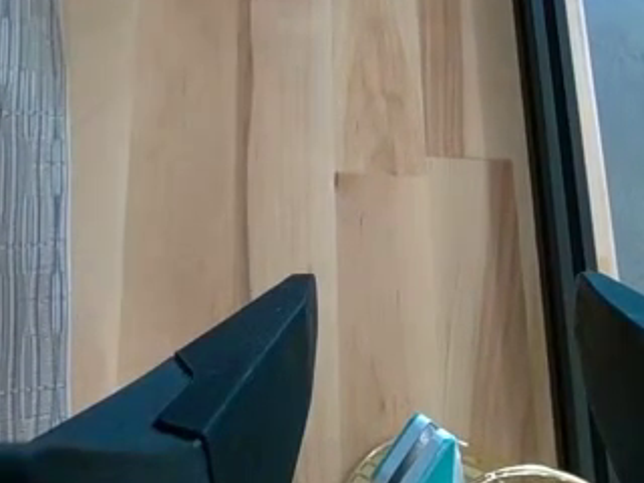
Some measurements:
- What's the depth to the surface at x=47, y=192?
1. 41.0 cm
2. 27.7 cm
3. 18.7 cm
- 2
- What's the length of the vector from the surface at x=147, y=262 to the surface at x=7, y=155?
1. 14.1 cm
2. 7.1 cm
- 2
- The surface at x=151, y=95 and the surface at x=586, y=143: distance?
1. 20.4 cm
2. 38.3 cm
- 1
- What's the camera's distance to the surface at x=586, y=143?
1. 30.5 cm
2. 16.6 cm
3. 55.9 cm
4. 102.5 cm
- 1
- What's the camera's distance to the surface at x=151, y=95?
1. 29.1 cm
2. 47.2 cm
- 1
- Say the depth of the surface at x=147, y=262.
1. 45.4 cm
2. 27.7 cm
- 2
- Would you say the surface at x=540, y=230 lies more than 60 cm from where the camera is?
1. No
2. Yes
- 1
